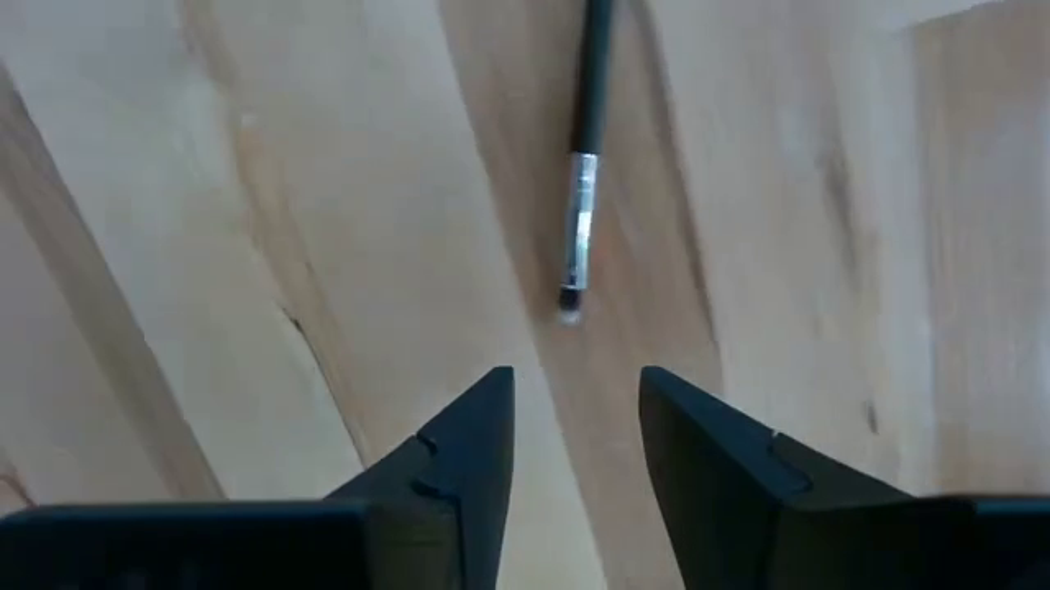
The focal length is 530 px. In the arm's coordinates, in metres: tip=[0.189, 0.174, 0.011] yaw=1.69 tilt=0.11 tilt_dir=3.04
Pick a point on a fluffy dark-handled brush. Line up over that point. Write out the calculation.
Fluffy dark-handled brush: at (588, 125)
Going straight down, the gripper lands at: (576, 345)
Offset right in the picture ≈ 0.001 m
Offset up in the picture ≈ 0.052 m
Picture right, in the arm's axes = (cos(yaw), sin(yaw)) = (cos(1.69), sin(1.69)) = (-0.119, 0.993)
Picture up, in the arm's axes = (-sin(yaw), cos(yaw)) = (-0.993, -0.119)
Move = offset right * picture right + offset up * picture up = 0.001 * (-0.119, 0.993) + 0.052 * (-0.993, -0.119) = (-0.052, -0.005) m
Target = tip + move = (0.189, 0.174) + (-0.052, -0.005) = (0.137, 0.169) m
Length of the move = sqrt((-0.052)^2 + (-0.005)^2) = 0.052 m
Already lined up (within 0.02 m)? 0.052 >= 0.02, so no
